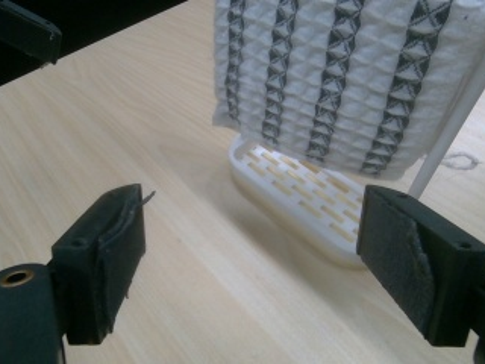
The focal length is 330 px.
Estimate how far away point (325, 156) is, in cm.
21.2
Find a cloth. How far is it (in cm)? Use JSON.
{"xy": [343, 72], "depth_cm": 16.5}
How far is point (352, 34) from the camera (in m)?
0.152
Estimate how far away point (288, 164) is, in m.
0.304
